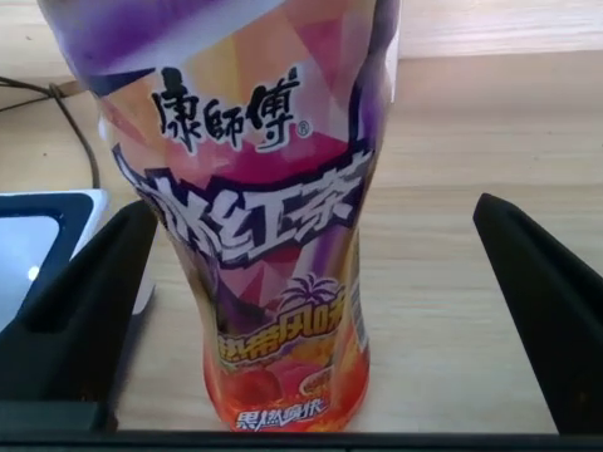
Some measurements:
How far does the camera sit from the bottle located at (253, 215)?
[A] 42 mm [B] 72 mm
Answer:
[B]
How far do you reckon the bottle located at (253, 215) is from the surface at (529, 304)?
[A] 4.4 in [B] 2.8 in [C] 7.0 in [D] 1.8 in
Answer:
[B]
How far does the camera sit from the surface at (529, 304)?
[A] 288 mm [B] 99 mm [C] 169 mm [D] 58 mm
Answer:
[B]
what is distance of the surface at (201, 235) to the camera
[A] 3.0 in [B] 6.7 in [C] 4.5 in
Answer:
[A]
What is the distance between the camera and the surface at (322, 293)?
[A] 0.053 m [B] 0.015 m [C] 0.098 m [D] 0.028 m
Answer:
[C]
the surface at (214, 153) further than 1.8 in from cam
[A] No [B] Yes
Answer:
[B]
